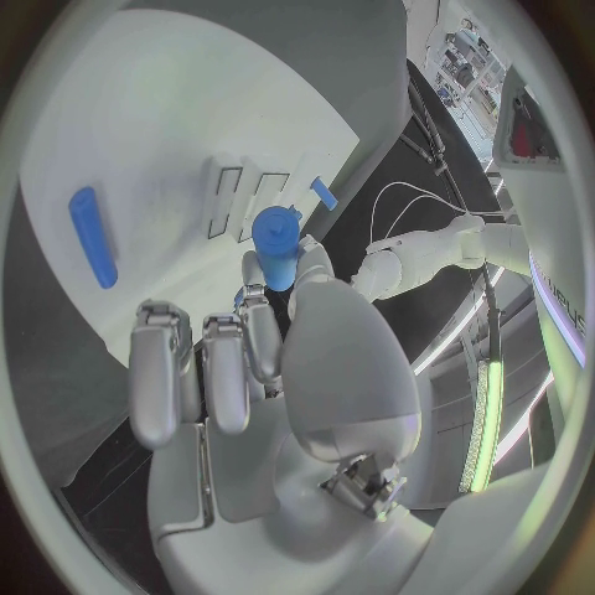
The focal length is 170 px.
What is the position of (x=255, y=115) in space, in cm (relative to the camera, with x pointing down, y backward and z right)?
(-10.1, -8.9, -2.5)

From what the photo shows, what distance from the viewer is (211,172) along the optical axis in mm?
97

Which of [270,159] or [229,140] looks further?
[270,159]

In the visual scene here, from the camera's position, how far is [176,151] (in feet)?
0.223

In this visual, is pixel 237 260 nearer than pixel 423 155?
Yes

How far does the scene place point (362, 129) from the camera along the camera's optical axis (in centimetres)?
21.9

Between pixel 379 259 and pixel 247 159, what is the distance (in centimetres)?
31.0

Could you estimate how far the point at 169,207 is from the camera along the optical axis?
9.0 cm

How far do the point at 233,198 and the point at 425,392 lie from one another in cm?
305.1

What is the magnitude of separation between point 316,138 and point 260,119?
0.094m

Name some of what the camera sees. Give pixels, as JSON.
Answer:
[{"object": "long blue peg", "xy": [94, 236]}]

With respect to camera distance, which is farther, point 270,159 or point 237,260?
point 237,260

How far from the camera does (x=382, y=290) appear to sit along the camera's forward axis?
0.329 m

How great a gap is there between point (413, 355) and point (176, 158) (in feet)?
4.500

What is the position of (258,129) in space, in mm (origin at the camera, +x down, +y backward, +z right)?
(-101, -100, -25)

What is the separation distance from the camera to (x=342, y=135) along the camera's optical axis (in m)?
0.193

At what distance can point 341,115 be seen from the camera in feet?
0.507

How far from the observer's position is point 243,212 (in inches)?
5.55
